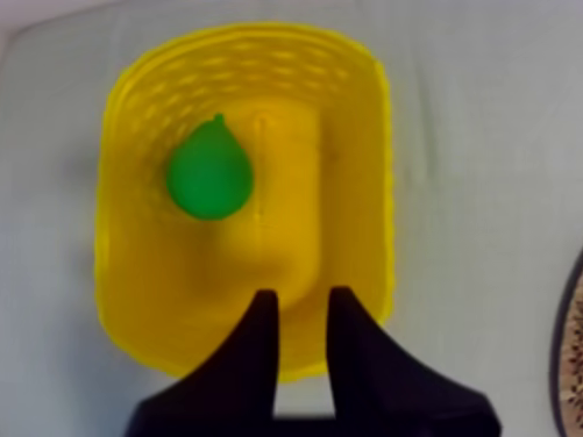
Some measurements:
gripper opening for the pear at (210, 170): 6 cm.
true distance the yellow basket at (127, 291) to the pear at (210, 170): 11 cm.
